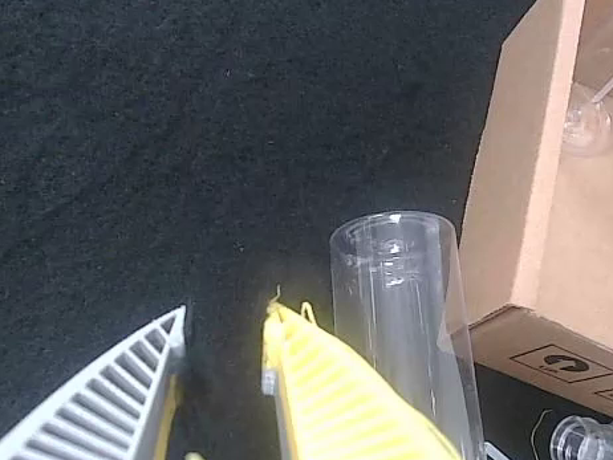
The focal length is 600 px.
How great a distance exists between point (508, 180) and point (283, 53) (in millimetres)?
106

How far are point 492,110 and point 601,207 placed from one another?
61mm

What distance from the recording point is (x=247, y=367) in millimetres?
199

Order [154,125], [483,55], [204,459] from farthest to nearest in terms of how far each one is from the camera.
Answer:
[483,55] → [154,125] → [204,459]

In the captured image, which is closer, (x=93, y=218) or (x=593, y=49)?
(x=93, y=218)

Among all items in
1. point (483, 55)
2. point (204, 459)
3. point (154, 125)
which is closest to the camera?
point (204, 459)

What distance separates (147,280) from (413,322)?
0.089 m

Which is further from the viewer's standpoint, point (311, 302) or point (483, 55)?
point (483, 55)

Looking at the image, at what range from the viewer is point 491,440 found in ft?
0.690

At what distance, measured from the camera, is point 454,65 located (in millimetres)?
279

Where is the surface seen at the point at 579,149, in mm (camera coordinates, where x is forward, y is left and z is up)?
(274, -118, 35)

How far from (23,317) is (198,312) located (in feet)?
0.185

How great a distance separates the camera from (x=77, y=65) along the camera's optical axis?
23.2 cm

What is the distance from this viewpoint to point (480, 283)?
0.680 feet

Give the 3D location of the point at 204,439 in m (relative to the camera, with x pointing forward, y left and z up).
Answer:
(0.187, 0.032, -0.066)

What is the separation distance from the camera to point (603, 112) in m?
0.277

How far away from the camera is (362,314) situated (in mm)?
196

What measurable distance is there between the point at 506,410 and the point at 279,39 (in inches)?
6.80

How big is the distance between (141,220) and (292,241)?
55mm

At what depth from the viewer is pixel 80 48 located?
235 mm

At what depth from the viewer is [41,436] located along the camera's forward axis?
84mm

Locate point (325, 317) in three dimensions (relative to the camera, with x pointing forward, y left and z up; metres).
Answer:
(0.213, -0.007, -0.031)

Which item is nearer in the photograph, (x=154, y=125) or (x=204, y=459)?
(x=204, y=459)
